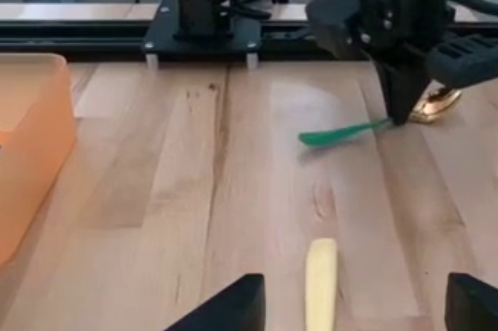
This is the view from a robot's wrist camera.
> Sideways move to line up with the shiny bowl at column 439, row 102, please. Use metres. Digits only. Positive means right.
0.108
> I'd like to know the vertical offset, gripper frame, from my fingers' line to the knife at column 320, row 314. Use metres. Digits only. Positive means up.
-0.098
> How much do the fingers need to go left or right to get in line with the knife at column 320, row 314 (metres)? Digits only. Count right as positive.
-0.006
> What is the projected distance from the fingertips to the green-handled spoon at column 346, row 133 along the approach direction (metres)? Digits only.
0.335
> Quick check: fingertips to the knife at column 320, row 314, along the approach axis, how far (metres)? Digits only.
0.154
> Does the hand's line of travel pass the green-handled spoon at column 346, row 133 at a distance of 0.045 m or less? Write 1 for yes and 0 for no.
1
